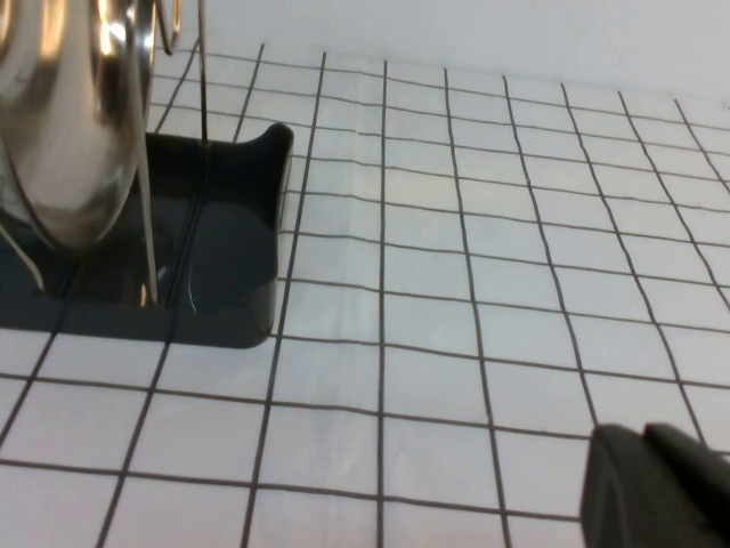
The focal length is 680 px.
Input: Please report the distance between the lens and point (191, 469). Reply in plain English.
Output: The camera is 26.6 cm from point (191, 469).
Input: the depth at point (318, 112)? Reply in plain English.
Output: About 49.2 cm.
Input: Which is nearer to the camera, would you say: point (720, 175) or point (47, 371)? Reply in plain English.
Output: Point (47, 371) is nearer.
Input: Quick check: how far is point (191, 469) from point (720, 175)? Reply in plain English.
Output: 42.8 cm
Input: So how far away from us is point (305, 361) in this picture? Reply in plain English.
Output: The depth is 31.5 cm.
